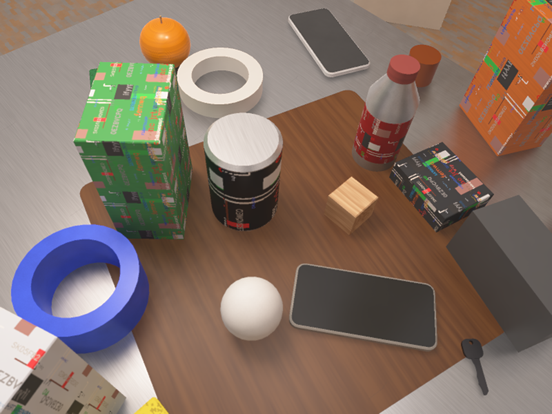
Check if the spot at pixel [44, 403] is closer to camera than the block at [350, 205].
Answer:
Yep
Find the distance between the phone at [364, 307] and the camera. (Unit: centimetres)
Answer:
43.2cm
Tell me the distance from the viewpoint to the key at [475, 356]. (Unit: centimetres)
Answer:
41.5cm
Which is nearer to the camera, would you say: the spot at pixel [167, 34] or the spot at pixel [153, 288]?
Answer:
The spot at pixel [153, 288]
depth from camera for the bottle at [387, 115]
(Unit: centimetres)
Answer:
46.4cm
I need to know: is the spot at pixel [56, 270] nearer the camera than the spot at pixel [99, 387] is?
Answer:
Nope
Can you tell how far the spot at pixel [167, 299] is from the camera (centimetres)?
Answer:
43.5cm
